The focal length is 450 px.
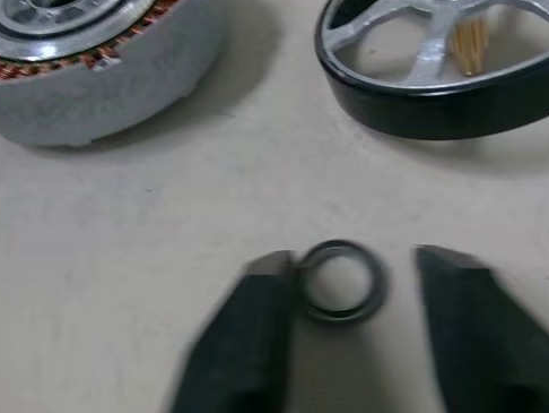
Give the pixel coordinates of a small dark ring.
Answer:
[340,313]

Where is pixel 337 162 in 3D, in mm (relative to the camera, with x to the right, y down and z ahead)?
(18, -13, 126)

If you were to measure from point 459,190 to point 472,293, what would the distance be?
0.05 meters

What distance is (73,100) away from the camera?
12.8 centimetres

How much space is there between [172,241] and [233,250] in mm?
18

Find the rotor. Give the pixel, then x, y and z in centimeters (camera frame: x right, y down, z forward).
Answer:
[454,101], at (3.8, -2.2, 9.3)

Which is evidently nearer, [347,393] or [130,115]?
[347,393]

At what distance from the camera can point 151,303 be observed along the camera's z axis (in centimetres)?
11.6

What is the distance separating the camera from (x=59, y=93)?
126 mm

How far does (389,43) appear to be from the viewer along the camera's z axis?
0.14 m

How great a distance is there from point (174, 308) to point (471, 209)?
0.08 meters

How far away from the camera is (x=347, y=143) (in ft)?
0.42

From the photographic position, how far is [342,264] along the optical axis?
0.11 m

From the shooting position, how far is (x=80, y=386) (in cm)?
10.8

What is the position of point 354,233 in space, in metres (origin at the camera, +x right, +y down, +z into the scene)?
(0.020, 0.007, 0.113)

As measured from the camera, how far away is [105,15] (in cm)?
13.3

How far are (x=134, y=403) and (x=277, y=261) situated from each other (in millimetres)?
47

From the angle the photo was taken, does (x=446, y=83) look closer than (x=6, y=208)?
Yes
